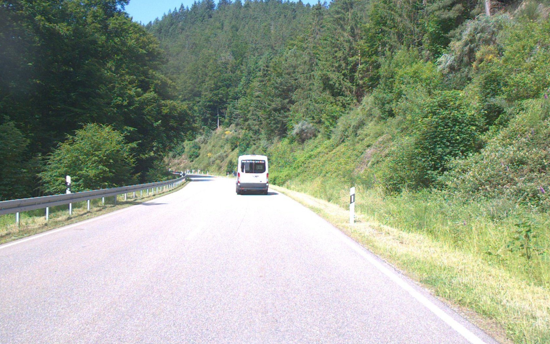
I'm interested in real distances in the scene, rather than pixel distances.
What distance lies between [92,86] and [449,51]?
1440 inches

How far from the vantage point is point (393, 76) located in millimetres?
44021

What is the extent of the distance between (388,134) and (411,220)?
21938mm

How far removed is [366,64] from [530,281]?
5102 cm

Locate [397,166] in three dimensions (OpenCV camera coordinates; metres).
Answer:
(5.27, -0.23, 22.94)

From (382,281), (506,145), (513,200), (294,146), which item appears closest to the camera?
(382,281)

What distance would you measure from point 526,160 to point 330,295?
1133cm

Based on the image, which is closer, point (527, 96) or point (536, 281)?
point (536, 281)

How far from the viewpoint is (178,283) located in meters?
7.32

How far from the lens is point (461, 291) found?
679 centimetres

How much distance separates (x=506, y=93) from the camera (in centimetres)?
2102

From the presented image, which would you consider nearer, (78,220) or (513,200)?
(513,200)

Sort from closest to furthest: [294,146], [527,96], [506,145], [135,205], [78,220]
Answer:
[78,220], [506,145], [527,96], [135,205], [294,146]

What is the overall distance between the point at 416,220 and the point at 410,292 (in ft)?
29.0

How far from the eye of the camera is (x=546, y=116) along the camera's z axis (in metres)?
17.5

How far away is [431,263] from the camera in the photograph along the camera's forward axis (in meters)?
8.67

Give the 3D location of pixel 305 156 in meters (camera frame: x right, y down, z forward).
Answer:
(3.42, -1.63, 60.15)

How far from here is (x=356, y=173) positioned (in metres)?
34.6

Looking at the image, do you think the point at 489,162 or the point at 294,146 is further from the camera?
the point at 294,146

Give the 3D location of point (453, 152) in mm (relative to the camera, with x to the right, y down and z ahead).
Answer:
(6746, -699, 20199)

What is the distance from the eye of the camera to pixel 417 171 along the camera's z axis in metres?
20.1

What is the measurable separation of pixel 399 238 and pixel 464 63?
3040cm

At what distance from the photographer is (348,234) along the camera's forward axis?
43.6 feet
